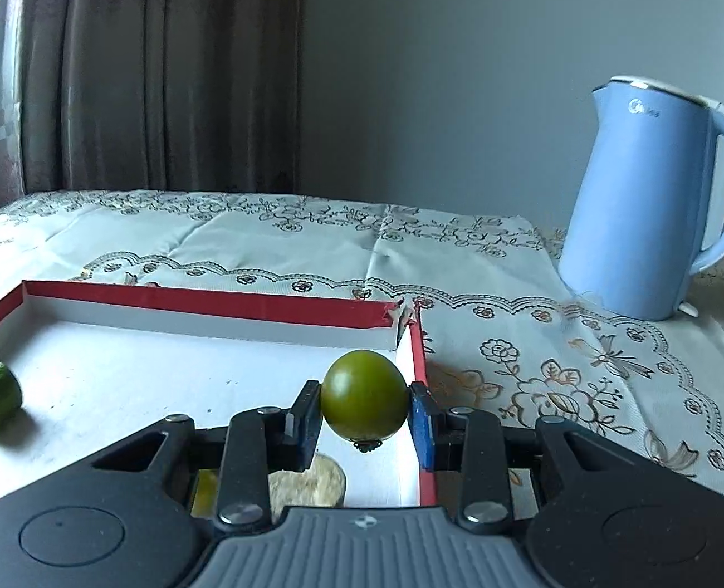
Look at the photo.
Estimate the camera's range to the red box @ [200, 304].
Answer: Along the camera's viewing axis, the red box @ [200, 304] is 27.4 cm out.
Estimate how far from the lens the spot at [298, 173] is.
Answer: From where the picture was taken, the spot at [298, 173] is about 132.7 cm away.
If I'm looking through this camera, how far away is the blue kettle @ [652, 198]?
Answer: The range from the camera to the blue kettle @ [652, 198] is 31.5 cm.
For the spot at [541, 109] and the green tomato @ [365, 393], how much farther from the camera is the first?
Answer: The depth gap between the green tomato @ [365, 393] and the farther spot at [541, 109] is 79.8 cm.
Range to the spot at [142, 22]?
Answer: The distance from the camera to the spot at [142, 22] is 69.5 cm.
Say the depth of the spot at [671, 155].
Answer: The spot at [671, 155] appears at a camera distance of 29.1 cm.
